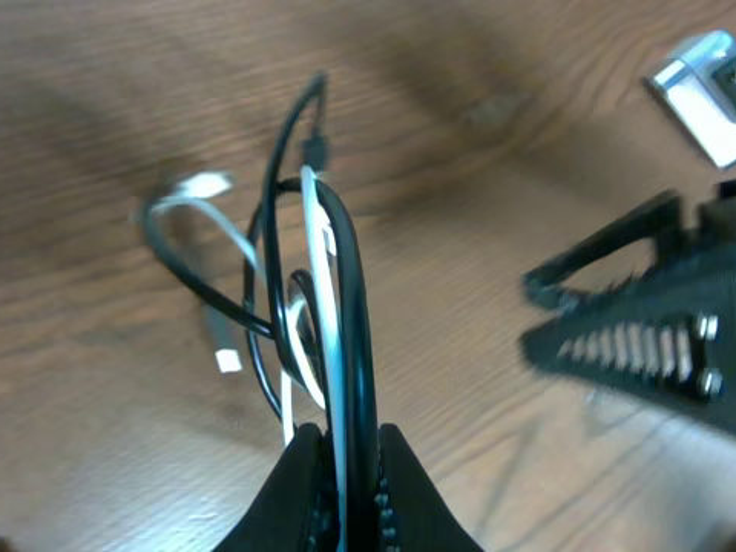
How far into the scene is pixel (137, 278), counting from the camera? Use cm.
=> approx. 27.4 cm
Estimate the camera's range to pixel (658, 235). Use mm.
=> approx. 228 mm
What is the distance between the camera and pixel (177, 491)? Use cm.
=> approx. 26.0 cm
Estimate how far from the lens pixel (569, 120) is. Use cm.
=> approx. 45.8 cm
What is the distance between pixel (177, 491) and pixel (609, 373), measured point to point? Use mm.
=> approx. 219 mm
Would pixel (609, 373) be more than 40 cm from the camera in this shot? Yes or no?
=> no
